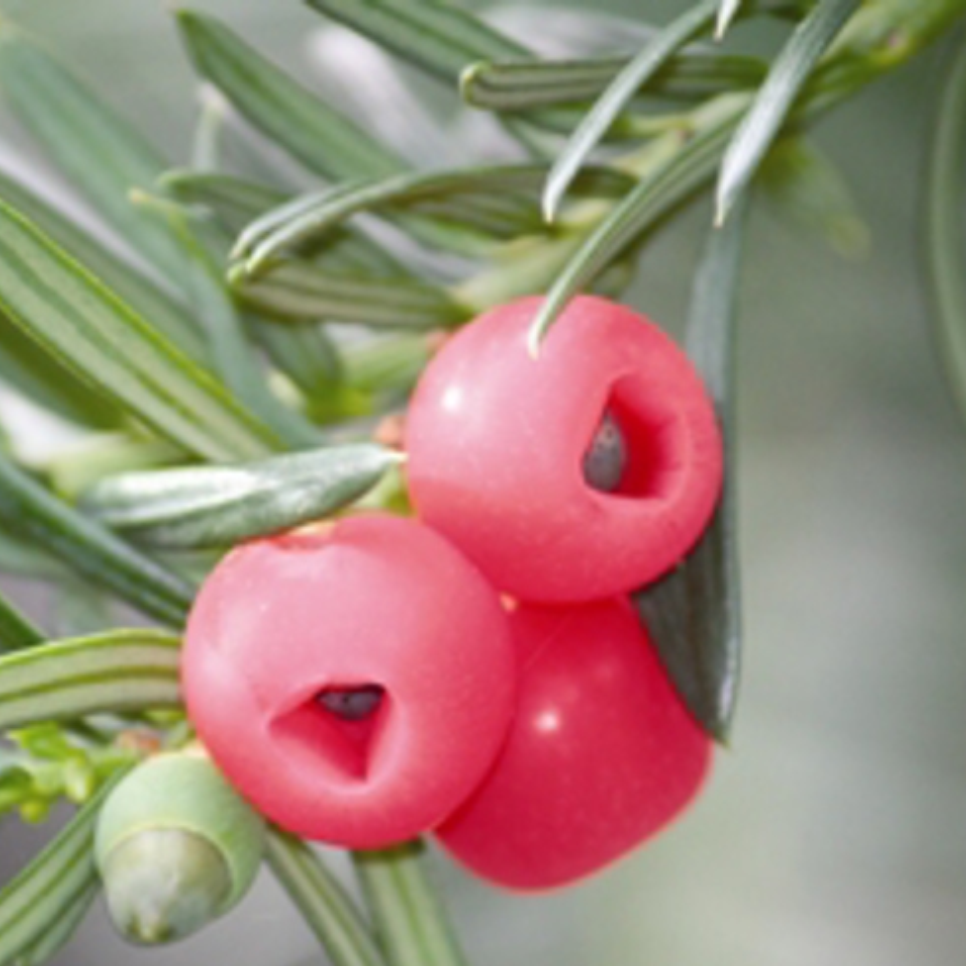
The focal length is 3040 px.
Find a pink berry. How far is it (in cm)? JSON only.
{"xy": [349, 677], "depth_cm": 8.8}
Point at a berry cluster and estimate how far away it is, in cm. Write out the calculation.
Position in the image: (482, 614)
Endpoints: (329, 838), (666, 335)
Span in pixels = √((666 - 329)² + (838 - 335)²) = 605 px
Real span ≈ 1.8 cm
Distance = focal length × real span / span in pixels = 3040 × 1.8 / 605 = 9.0 cm
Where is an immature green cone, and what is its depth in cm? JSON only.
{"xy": [175, 848], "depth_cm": 8.9}
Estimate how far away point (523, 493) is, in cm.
8.8
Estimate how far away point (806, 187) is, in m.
0.117
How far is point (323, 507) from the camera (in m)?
0.089
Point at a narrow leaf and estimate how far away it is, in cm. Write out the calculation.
Position in the image: (715, 561)
Endpoints: (697, 719), (739, 208)
Span in pixels = √((739 - 697)² + (719 - 208)²) = 513 px
Real span ≈ 1.6 cm
Distance = focal length × real span / span in pixels = 3040 × 1.6 / 513 = 9.5 cm
